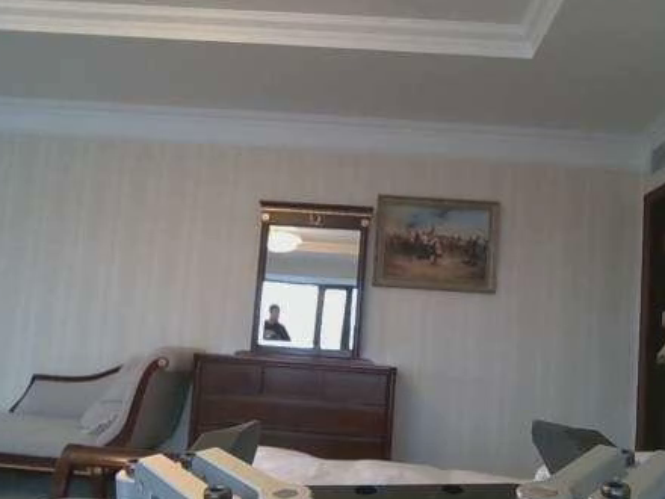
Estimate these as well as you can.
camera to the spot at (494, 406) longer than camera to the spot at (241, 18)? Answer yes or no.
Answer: Yes.
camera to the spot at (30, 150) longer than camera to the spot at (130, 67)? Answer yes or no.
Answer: Yes.
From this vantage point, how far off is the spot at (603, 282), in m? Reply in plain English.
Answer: The z-distance from the camera to the spot at (603, 282) is 3.75 m.
